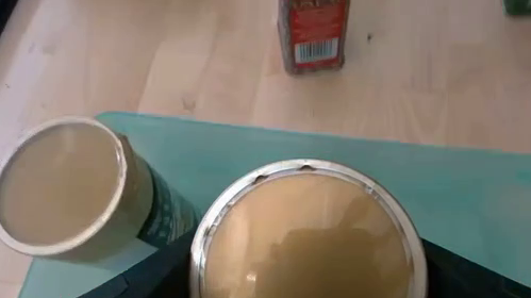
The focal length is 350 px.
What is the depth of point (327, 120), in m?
0.26
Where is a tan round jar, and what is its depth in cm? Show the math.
Pixel: (310, 267)
Opposite edges: (192, 270), (426, 270)
Size in the image = 426 − 192 = 234 px
Real size ≈ 5.7 cm
Distance = focal length × real size / size in the image = 350 × 5.7 / 234 = 8.5 cm
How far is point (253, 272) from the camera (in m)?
0.09
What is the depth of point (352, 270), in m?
0.08
